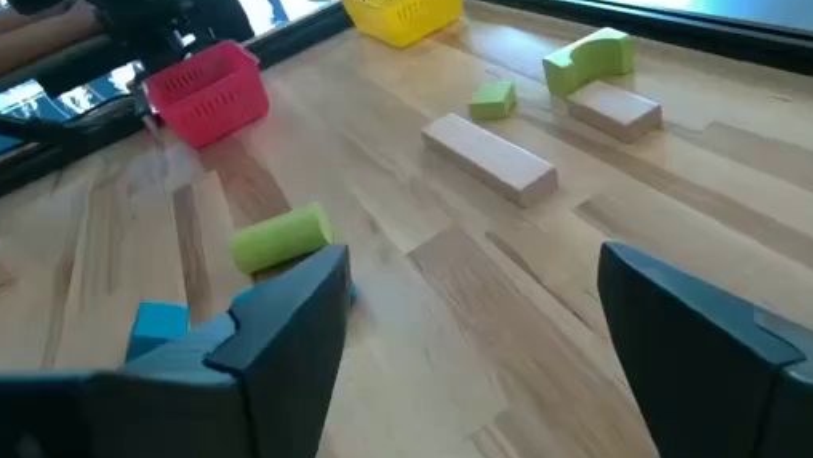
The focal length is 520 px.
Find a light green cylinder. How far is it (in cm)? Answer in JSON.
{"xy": [290, 236], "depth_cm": 33.2}
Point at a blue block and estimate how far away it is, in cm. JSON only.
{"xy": [162, 317], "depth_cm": 31.4}
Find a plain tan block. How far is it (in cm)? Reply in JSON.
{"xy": [522, 176], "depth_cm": 31.6}
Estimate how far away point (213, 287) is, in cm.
34.2
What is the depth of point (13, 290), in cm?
41.6
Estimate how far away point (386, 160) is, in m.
0.401
